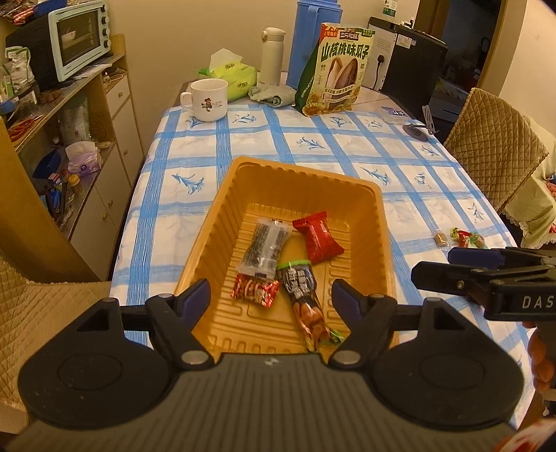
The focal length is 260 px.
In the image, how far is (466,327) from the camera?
0.198ft

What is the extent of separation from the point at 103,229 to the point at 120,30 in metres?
0.960

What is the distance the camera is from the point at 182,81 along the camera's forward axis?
3.741ft

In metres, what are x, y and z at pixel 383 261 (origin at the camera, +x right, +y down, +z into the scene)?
(0.125, 0.046, 0.267)

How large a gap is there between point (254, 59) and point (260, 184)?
3.434 feet

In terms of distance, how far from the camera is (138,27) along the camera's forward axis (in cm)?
86.4

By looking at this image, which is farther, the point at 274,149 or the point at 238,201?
the point at 274,149

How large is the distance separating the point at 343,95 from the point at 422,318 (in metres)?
0.665

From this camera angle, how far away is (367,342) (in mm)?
66

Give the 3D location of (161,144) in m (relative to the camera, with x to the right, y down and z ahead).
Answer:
(-0.222, -0.151, 0.475)

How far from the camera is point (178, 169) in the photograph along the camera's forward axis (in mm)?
429

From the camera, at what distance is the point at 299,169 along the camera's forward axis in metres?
0.355

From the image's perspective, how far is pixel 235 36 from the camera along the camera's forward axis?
1.005 m

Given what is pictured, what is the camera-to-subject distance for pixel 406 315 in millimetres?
81

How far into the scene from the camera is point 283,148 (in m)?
0.499

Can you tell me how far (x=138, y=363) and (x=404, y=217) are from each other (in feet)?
1.460

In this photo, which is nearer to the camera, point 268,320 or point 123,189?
point 268,320

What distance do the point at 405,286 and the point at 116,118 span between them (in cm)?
125.3

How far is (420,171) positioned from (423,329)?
556 mm

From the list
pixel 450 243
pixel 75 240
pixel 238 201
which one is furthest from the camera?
pixel 75 240

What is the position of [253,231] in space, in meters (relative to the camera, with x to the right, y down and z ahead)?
(-0.024, 0.015, 0.354)

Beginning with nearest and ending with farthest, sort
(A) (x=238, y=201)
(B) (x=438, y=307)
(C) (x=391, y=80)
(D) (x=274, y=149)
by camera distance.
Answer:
(B) (x=438, y=307) < (A) (x=238, y=201) < (D) (x=274, y=149) < (C) (x=391, y=80)

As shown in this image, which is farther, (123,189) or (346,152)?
(123,189)
